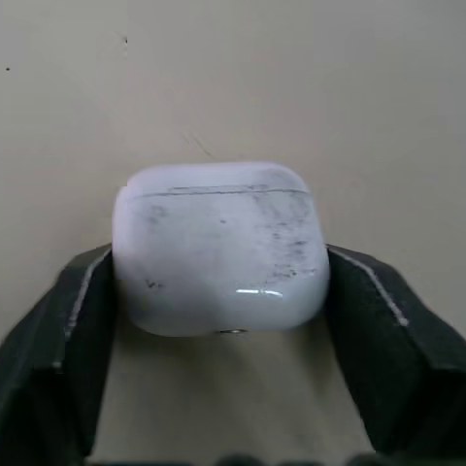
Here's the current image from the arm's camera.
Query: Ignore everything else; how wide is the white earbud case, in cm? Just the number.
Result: 4.7
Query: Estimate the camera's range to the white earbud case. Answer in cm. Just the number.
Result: 8.2
